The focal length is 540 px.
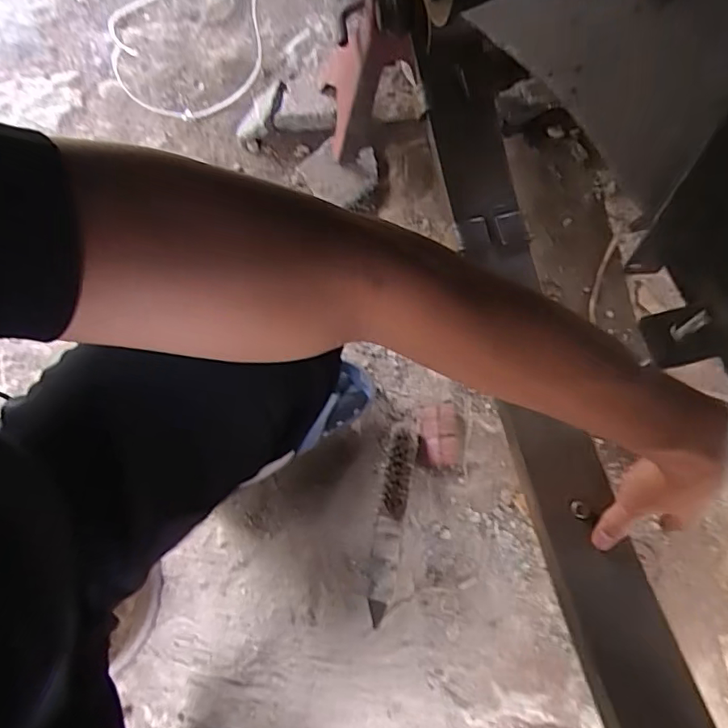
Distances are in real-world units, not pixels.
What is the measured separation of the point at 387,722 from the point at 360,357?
437 mm

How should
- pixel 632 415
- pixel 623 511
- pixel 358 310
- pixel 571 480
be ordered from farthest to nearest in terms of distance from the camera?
pixel 571 480 → pixel 623 511 → pixel 632 415 → pixel 358 310

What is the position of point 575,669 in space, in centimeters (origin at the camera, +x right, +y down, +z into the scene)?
(23.5, 33.9, 60.0)

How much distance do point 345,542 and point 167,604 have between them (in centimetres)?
22.9

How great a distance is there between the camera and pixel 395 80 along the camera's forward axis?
0.856 meters

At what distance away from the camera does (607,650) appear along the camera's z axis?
0.415 m

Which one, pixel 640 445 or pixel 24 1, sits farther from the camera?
pixel 24 1

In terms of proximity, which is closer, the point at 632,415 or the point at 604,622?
the point at 632,415

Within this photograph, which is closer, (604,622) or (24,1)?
(604,622)

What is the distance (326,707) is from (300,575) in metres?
0.147

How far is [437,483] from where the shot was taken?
678 mm

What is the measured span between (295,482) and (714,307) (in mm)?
586

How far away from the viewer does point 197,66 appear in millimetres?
898

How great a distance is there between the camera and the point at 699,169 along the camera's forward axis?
0.502ft

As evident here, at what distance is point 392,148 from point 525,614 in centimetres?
66.3

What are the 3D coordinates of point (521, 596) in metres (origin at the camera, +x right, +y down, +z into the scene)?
(0.187, 0.274, 0.639)

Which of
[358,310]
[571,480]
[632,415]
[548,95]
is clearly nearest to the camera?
[358,310]

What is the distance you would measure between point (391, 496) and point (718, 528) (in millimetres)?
407

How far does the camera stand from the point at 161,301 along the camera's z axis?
8.47 inches

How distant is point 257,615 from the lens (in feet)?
2.154

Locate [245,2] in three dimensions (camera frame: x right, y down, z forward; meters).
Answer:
(-0.206, -0.628, 0.940)

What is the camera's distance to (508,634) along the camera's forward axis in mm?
620

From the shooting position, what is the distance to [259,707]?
632 millimetres
